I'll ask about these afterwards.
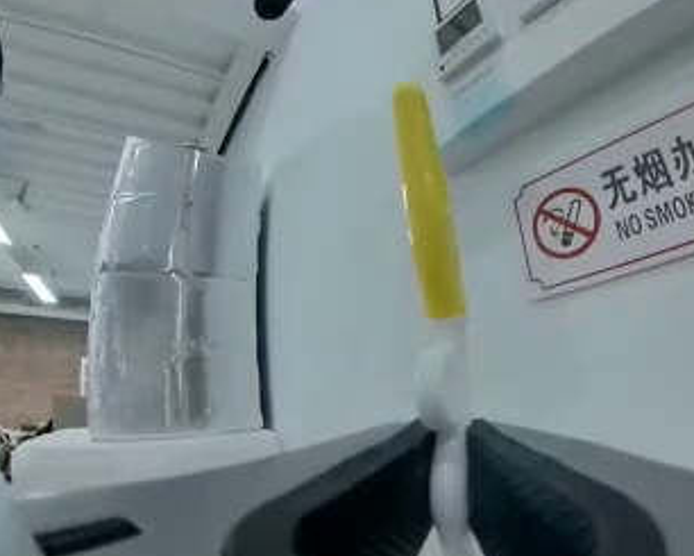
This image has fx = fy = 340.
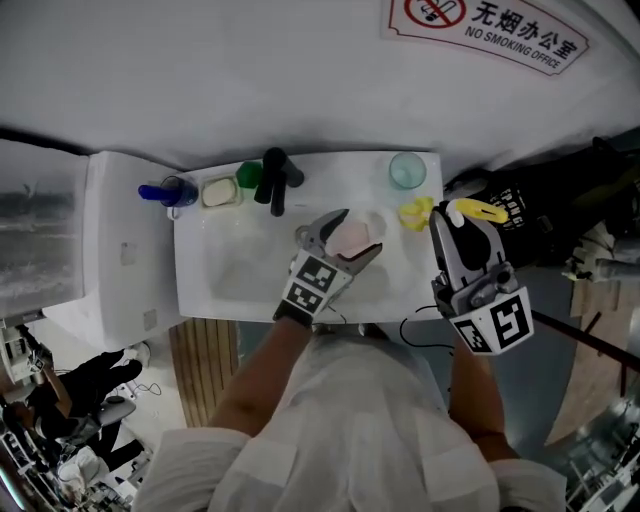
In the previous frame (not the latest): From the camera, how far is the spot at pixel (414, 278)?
about 41.9 cm
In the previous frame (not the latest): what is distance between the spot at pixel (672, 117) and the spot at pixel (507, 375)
about 27.0 cm
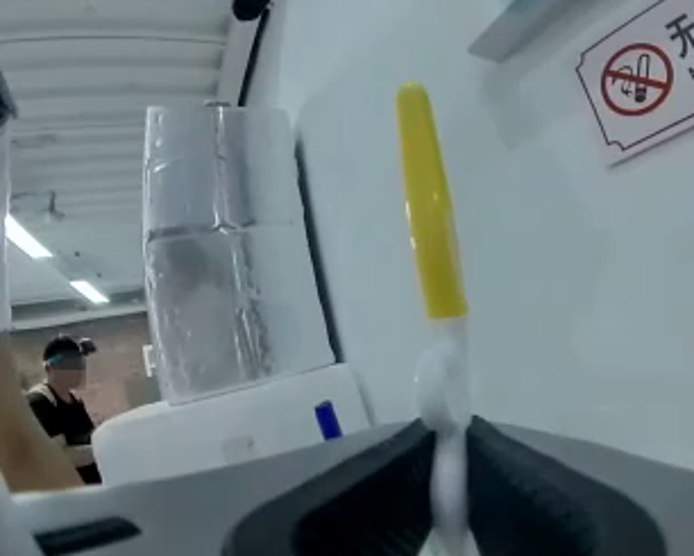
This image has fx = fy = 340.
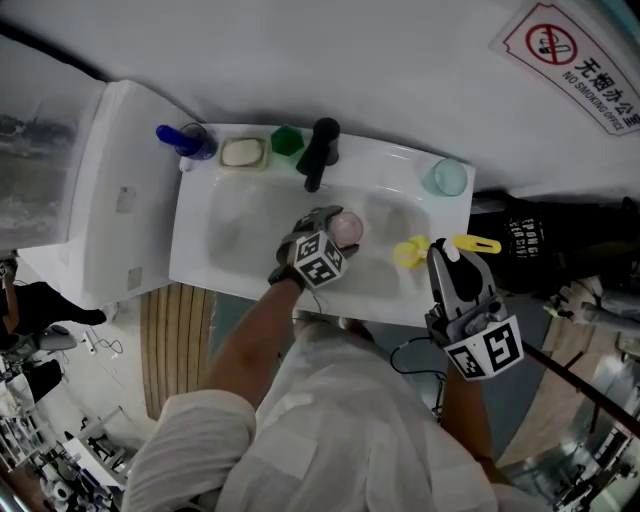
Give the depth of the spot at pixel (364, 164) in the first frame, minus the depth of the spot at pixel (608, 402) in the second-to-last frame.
30.9 cm
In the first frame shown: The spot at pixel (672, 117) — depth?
about 16.6 cm
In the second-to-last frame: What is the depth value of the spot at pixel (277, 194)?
about 83.7 cm
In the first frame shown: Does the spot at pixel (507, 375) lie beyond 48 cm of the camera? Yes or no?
no
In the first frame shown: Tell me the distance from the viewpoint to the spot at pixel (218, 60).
about 161.5 cm
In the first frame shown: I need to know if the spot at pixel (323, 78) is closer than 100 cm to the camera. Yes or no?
yes
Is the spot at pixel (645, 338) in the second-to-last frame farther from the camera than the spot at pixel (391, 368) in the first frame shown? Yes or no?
no
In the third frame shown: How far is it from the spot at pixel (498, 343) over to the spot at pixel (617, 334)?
about 15.0 cm
